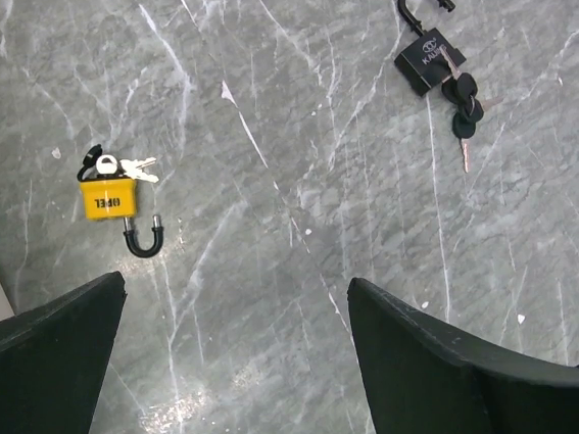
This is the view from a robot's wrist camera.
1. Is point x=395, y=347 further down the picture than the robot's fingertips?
Yes.
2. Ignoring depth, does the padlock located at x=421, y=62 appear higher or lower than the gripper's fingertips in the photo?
The padlock located at x=421, y=62 is higher in the photo.
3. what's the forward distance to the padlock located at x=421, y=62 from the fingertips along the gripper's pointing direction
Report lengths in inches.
About 12.0 inches, forward only.
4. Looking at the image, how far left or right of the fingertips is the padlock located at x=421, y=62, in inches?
I'd say 6.7 inches to the right.
